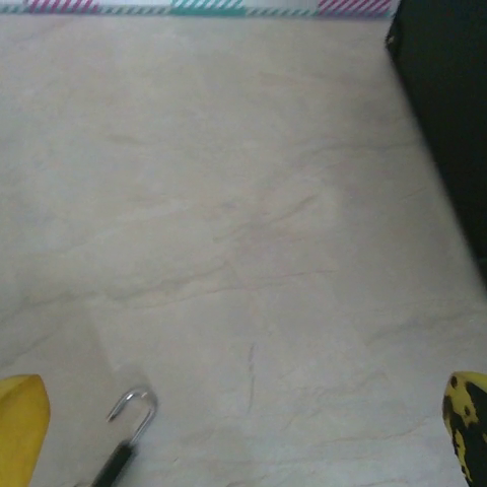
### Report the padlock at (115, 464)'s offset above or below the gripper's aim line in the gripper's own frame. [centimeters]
The padlock at (115, 464) is 15.0cm down.

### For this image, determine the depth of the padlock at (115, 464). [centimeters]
Close to 23.7cm.

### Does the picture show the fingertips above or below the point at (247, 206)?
The fingertips appear below the point at (247, 206) in the picture.

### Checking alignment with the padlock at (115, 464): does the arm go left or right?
Pretty sure it's left.

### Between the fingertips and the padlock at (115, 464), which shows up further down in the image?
The padlock at (115, 464) is further down in the image.

